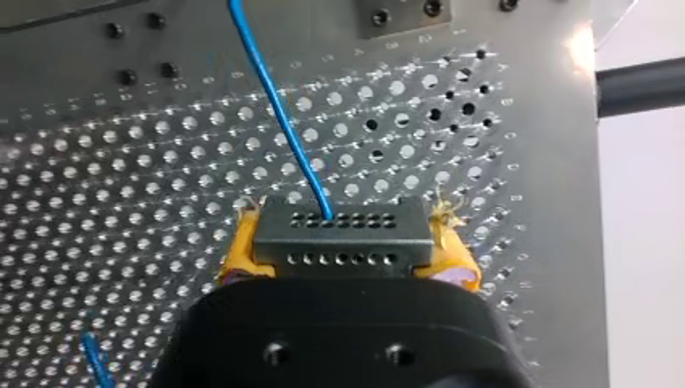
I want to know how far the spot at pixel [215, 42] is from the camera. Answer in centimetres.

30.8 cm

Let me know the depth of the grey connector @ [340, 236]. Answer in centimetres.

11.3 cm

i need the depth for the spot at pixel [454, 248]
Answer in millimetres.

119 mm

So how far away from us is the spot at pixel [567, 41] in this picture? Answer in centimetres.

27.8 cm

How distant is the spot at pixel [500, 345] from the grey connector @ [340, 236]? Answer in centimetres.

4.6 cm

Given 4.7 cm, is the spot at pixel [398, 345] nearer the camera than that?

no

